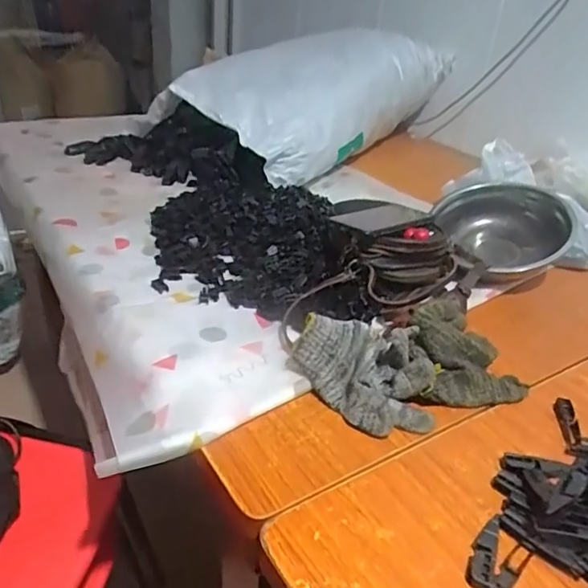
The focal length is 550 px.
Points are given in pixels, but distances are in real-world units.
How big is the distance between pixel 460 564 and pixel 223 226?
0.577 metres

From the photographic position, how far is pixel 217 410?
52.4cm

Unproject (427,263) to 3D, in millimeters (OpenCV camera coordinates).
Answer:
(179, -40, 733)

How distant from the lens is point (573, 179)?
1.013 metres

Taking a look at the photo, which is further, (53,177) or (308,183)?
(308,183)

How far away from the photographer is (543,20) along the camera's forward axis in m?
1.184

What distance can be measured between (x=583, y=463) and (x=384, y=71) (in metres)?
0.990

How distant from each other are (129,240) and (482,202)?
548 millimetres

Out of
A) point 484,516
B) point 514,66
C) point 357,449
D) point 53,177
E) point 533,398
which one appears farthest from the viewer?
point 514,66

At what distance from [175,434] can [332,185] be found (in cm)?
71.9

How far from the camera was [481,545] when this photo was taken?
431 millimetres

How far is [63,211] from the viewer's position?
0.866 m

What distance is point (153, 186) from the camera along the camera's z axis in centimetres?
100.0

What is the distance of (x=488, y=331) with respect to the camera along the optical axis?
0.699 meters

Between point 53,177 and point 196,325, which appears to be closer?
point 196,325

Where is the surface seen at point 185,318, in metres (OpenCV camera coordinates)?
(-0.128, 0.029, 0.652)

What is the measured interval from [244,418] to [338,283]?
0.239 m

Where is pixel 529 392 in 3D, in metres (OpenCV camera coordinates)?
(0.256, 0.107, 0.596)

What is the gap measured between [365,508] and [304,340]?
0.601ft

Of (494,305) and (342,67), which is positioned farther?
(342,67)

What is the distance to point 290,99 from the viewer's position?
1.007 m

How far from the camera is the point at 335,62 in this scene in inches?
44.91

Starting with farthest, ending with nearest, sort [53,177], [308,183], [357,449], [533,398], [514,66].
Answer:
[514,66], [308,183], [53,177], [533,398], [357,449]
